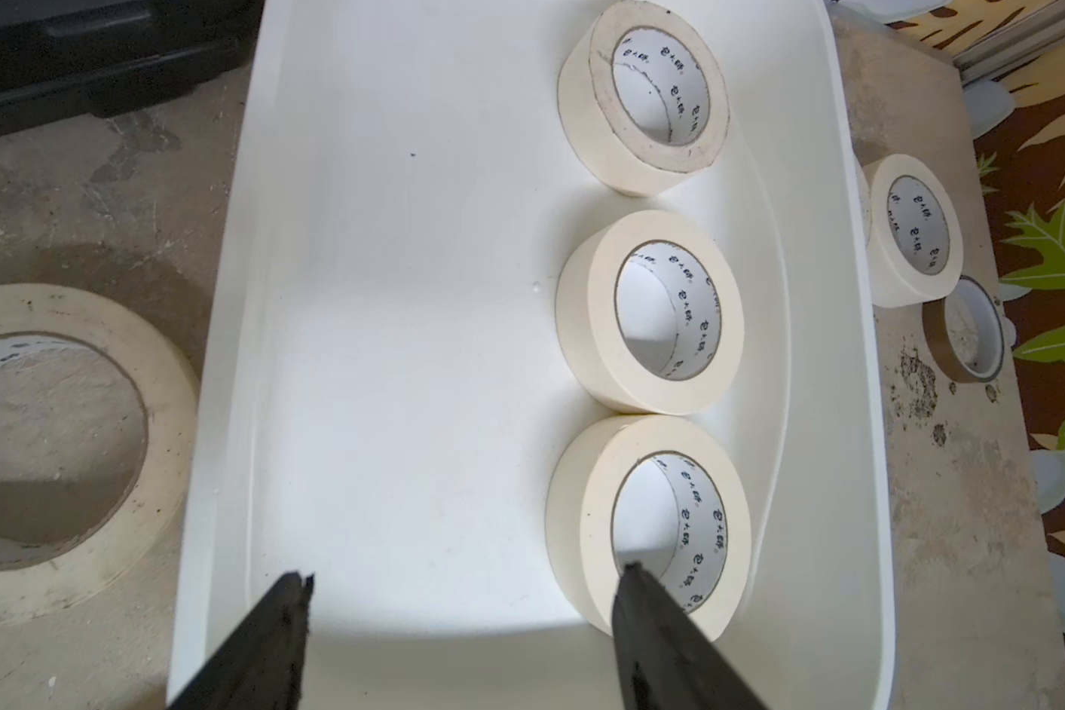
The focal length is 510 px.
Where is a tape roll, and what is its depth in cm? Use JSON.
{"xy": [641, 83], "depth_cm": 37.8}
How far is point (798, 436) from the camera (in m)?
0.30
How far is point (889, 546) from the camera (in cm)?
26.0
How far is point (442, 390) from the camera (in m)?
0.28
